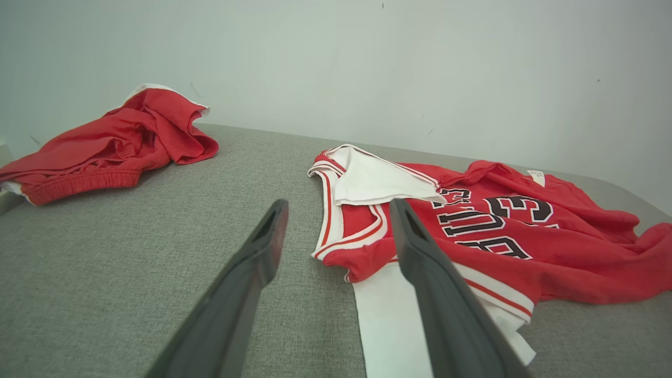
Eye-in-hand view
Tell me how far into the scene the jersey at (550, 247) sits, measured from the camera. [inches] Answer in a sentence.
It's roughly 9.1 inches from the lens.

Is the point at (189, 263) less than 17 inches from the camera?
yes

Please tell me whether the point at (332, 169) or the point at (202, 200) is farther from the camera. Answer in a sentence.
I'd go with the point at (332, 169).

